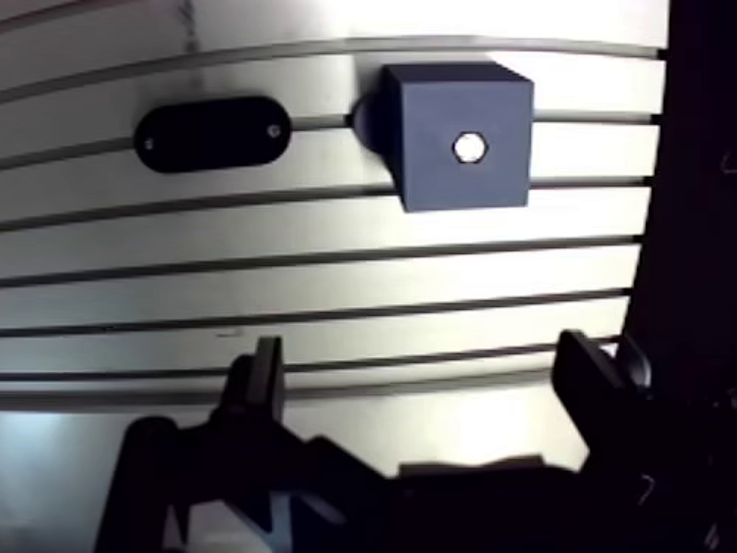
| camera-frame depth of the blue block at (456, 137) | 0.298 m |
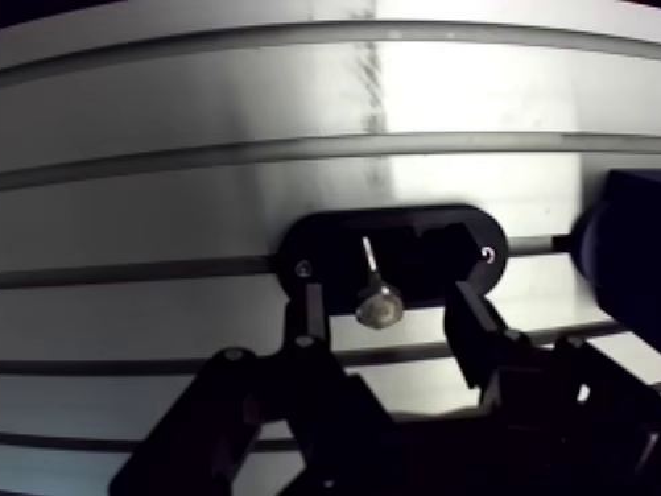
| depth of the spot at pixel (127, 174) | 0.211 m |
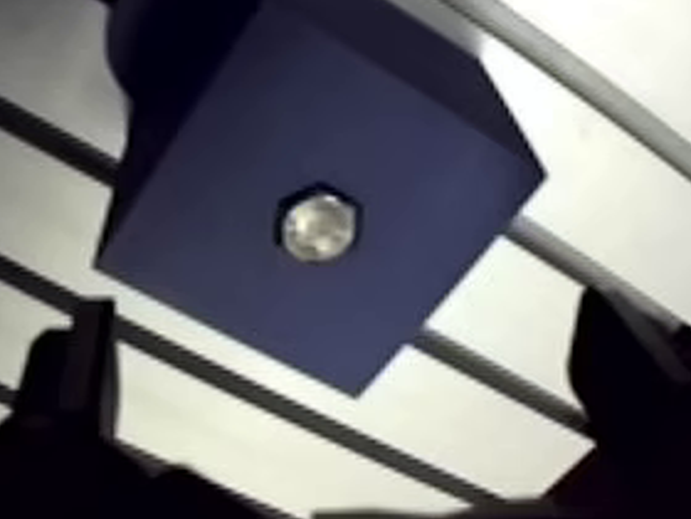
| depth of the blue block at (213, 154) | 0.197 m |
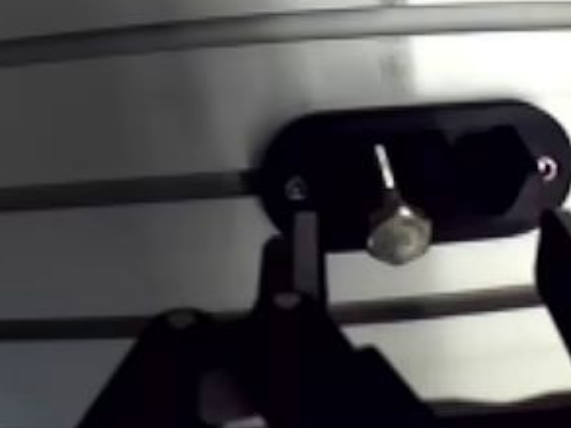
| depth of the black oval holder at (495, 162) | 0.227 m |
